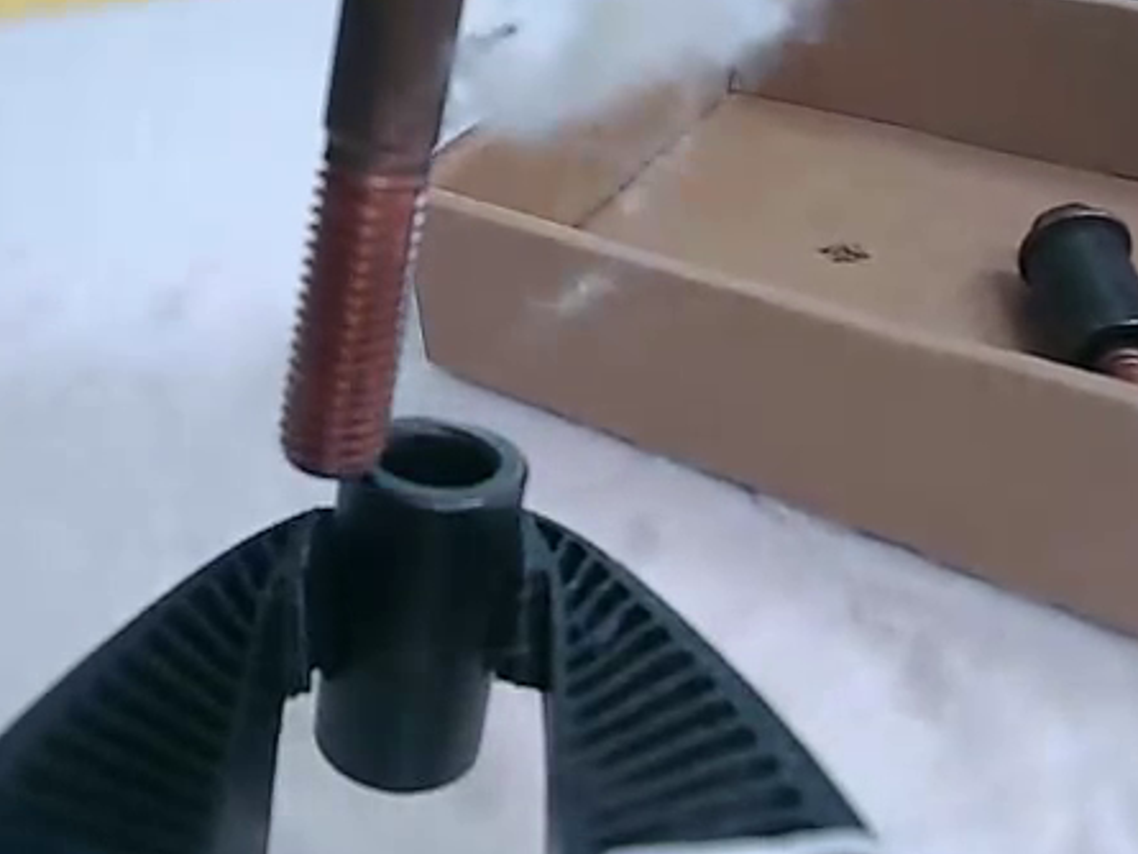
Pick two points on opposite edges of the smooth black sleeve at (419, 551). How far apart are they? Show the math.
Actual span ≈ 4.0 cm
Edge pixels: (401, 792), (430, 420)
Span in pixels = √((430 - 401)² + (792 - 420)²) = 373 px
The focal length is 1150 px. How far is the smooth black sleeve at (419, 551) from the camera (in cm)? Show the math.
Depth = focal length × actual span / span in pixels = 1150 × 4.0 / 373 = 12.3 cm
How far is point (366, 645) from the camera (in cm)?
11.8
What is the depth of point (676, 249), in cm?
26.1
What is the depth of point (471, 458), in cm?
12.4
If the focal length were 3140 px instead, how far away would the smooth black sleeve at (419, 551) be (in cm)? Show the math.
Depth = focal length × actual span / span in pixels = 3140 × 4.0 / 373 = 33.7 cm
